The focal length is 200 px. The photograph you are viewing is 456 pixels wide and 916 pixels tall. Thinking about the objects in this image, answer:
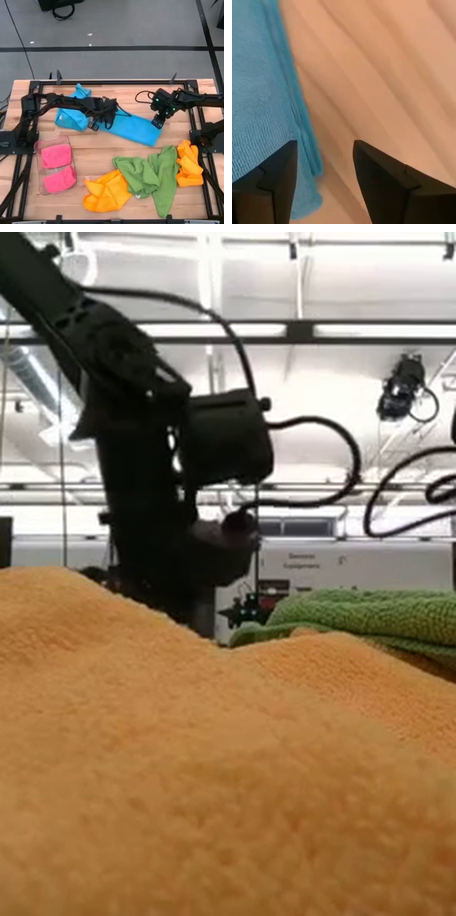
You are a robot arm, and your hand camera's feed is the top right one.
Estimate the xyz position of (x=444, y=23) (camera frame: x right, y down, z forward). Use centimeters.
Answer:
(6.2, -5.6, 13.9)

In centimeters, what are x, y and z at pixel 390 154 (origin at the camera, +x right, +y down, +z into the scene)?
(3.1, 2.9, 14.5)

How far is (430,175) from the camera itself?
0.15 m

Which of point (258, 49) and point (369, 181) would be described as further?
point (258, 49)

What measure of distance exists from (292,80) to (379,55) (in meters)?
0.06

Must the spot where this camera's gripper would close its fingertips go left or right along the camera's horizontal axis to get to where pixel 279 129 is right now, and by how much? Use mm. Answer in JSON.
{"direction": "left", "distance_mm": 38}

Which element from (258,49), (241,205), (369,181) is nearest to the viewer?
(241,205)

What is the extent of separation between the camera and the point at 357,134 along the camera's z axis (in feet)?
0.47

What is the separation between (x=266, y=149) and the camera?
0.456 feet

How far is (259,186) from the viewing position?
56 mm

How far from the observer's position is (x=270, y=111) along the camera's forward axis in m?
0.14

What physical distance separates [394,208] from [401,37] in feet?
0.35

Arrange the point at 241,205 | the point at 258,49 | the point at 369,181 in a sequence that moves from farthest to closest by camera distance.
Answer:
the point at 258,49, the point at 369,181, the point at 241,205

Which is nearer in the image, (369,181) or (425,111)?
(369,181)

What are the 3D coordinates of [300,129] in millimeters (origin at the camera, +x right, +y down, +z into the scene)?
(-31, 12, 139)

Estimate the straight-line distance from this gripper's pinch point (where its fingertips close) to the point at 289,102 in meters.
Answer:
0.05

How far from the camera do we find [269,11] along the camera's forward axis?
130 millimetres

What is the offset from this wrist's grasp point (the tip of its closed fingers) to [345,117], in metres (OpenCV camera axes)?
(0.009, -0.016, 0.031)

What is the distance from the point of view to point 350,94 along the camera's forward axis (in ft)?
0.46

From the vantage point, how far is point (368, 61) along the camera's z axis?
0.14 metres

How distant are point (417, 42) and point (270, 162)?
0.12m

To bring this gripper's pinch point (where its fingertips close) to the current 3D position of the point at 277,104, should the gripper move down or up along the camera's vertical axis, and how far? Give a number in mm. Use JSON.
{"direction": "up", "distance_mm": 25}

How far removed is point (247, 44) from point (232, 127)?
0.06m

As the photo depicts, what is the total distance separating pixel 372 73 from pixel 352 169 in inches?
2.64

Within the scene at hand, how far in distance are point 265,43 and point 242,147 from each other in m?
0.08

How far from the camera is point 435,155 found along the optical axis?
5.80 inches

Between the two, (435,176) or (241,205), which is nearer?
(241,205)
